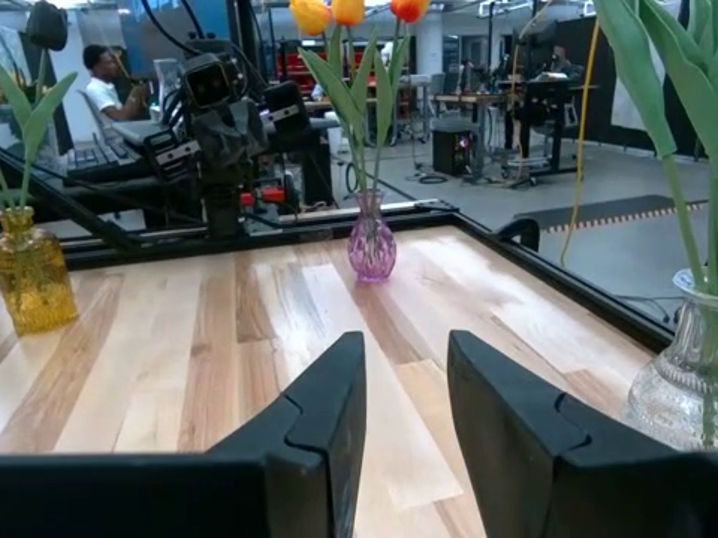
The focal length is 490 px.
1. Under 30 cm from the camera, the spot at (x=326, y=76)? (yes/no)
No.
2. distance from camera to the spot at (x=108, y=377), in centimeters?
42.6 cm.
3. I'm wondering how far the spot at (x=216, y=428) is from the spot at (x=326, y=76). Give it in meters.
0.344 m.
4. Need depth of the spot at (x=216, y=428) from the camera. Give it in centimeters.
35.4 cm.
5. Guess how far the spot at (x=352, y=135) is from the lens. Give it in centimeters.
51.4 cm.
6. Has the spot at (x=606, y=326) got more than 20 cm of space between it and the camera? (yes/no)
Yes.
